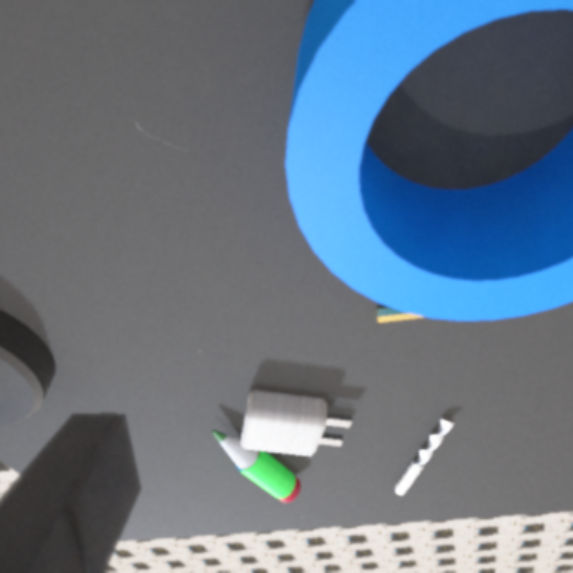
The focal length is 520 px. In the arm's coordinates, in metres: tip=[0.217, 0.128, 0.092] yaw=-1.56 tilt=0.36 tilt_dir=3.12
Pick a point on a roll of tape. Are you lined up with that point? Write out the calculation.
Roll of tape: pixel (520, 220)
Going straight down, the gripper lands at: (365, 100)
Offset right in the picture ≈ 0.052 m
Offset up in the picture ≈ -0.031 m
Picture right, in the arm's axes = (cos(yaw), sin(yaw)) = (cos(-1.56), sin(-1.56)) = (0.011, -1.000)
Picture up, in the arm's axes = (-sin(yaw), cos(yaw)) = (1.000, 0.011)
Move = offset right × picture right + offset up × picture up = 0.052 × (0.011, -1.000) + (-0.031) × (1.000, 0.011) = (-0.030, -0.052) m
Target = tip + move = (0.217, 0.128) + (-0.030, -0.052) = (0.187, 0.076) m
Length of the move = √((-0.030)² + (-0.052)²) = 0.060 m
Lined up (within 0.02 m)? 0.060 ≥ 0.02, so no
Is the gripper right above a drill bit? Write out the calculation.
Drill bit: pixel (423, 455)
Going straight down, the gripper lands at: (365, 100)
Offset right in the picture ≈ 0.045 m
Offset up in the picture ≈ -0.231 m
Picture right, in the arm's axes = (cos(yaw), sin(yaw)) = (cos(-1.56), sin(-1.56)) = (0.011, -1.000)
Picture up, in the arm's axes = (-sin(yaw), cos(yaw)) = (1.000, 0.011)
Move = offset right × picture right + offset up × picture up = 0.045 × (0.011, -1.000) + (-0.231) × (1.000, 0.011) = (-0.231, -0.048) m
Target = tip + move = (0.217, 0.128) + (-0.231, -0.048) = (-0.014, 0.080) m
Length of the move = √((-0.231)² + (-0.048)²) = 0.236 m
Lined up (within 0.02 m)? 0.236 ≥ 0.02, so no
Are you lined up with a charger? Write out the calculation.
Charger: pixel (288, 423)
Going straight down, the gripper lands at: (365, 100)
Offset right in the picture ≈ -0.036 m
Offset up in the picture ≈ -0.170 m
Picture right, in the arm's axes = (cos(yaw), sin(yaw)) = (cos(-1.56), sin(-1.56)) = (0.011, -1.000)
Picture up, in the arm's axes = (-sin(yaw), cos(yaw)) = (1.000, 0.011)
Move = offset right × picture right + offset up × picture up = -0.036 × (0.011, -1.000) + (-0.170) × (1.000, 0.011) = (-0.170, 0.034) m
Target = tip + move = (0.217, 0.128) + (-0.170, 0.034) = (0.047, 0.162) m
Length of the move = √((-0.170)² + 0.034²) = 0.173 m
Lined up (within 0.02 m)? 0.173 ≥ 0.02, so no
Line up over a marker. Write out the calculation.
Marker: pixel (261, 469)
Going straight down, the gripper lands at: (365, 100)
Offset right in the picture ≈ -0.056 m
Offset up in the picture ≈ -0.229 m
Picture right, in the arm's axes = (cos(yaw), sin(yaw)) = (cos(-1.56), sin(-1.56)) = (0.011, -1.000)
Picture up, in the arm's axes = (-sin(yaw), cos(yaw)) = (1.000, 0.011)
Move = offset right × picture right + offset up × picture up = -0.056 × (0.011, -1.000) + (-0.229) × (1.000, 0.011) = (-0.230, 0.053) m
Target = tip + move = (0.217, 0.128) + (-0.230, 0.053) = (-0.013, 0.181) m
Length of the move = √((-0.230)² + 0.053²) = 0.236 m
Lined up already (within 0.02 m)? 0.236 ≥ 0.02, so no
